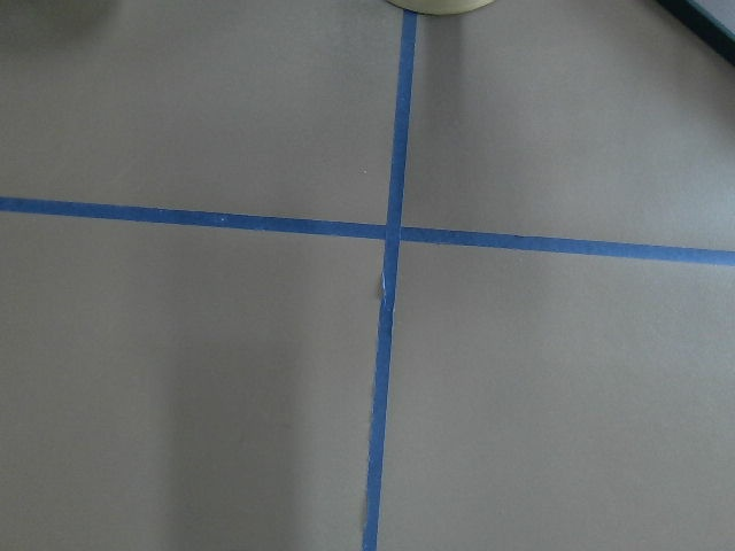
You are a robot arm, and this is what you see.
<question>From where this photo was taken, how far away is the point at [464, 365]?
a) 674 millimetres
b) 367 millimetres</question>
<answer>b) 367 millimetres</answer>
<question>Find the distance between the point at [223, 302] and the camera.
a) 224 millimetres
b) 602 millimetres
c) 367 millimetres
d) 136 millimetres</question>
<answer>c) 367 millimetres</answer>
<question>What's the camera's distance to the point at [231, 57]?
a) 1102 millimetres
b) 373 millimetres
c) 217 millimetres
d) 641 millimetres</question>
<answer>b) 373 millimetres</answer>
<question>Distance of the point at [231, 57] relative to the point at [218, 63] (millimeters)?</question>
<answer>10 millimetres</answer>
<question>Is the point at [173, 17] out past 540 millimetres from the camera?
a) No
b) Yes</question>
<answer>a) No</answer>
<question>How far from the camera would you say the point at [178, 293] is?
a) 225 millimetres
b) 367 millimetres
c) 85 millimetres
d) 139 millimetres</question>
<answer>b) 367 millimetres</answer>
<question>Under 500 millimetres from the camera, the point at [618, 342]?
a) Yes
b) No</question>
<answer>a) Yes</answer>
